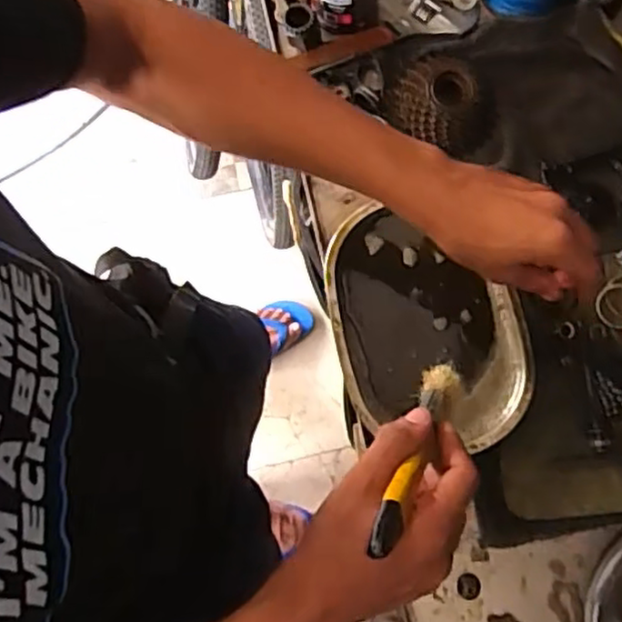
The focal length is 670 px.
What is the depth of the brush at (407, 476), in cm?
44.0
